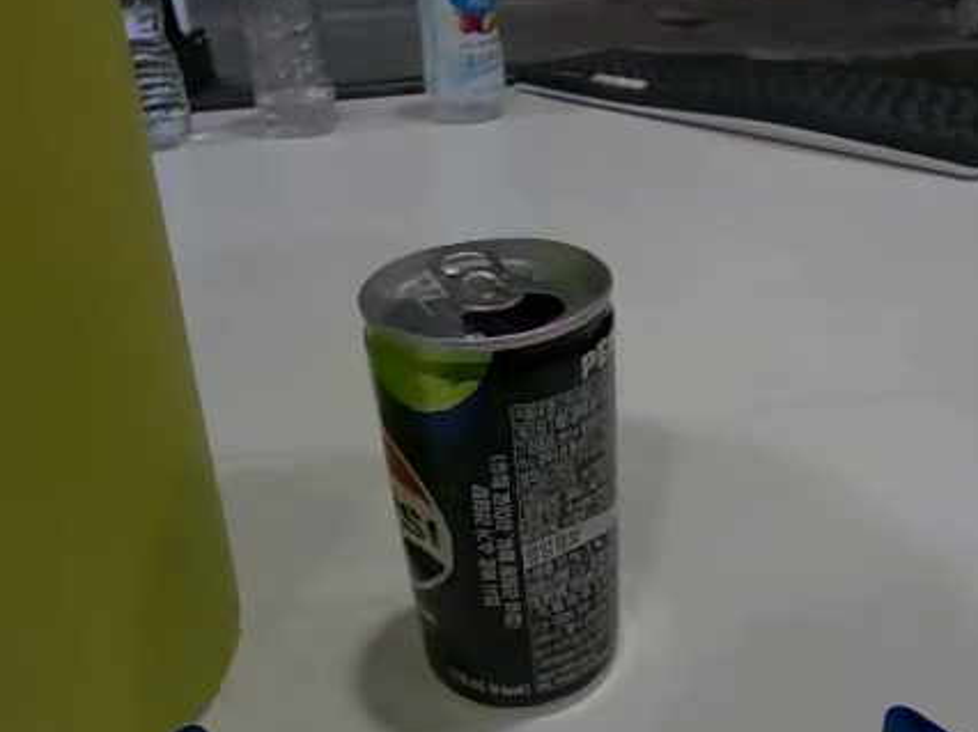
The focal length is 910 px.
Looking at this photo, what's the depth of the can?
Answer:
184 mm
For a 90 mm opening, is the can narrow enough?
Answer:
yes
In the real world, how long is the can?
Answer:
113 mm
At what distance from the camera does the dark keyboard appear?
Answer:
625 mm
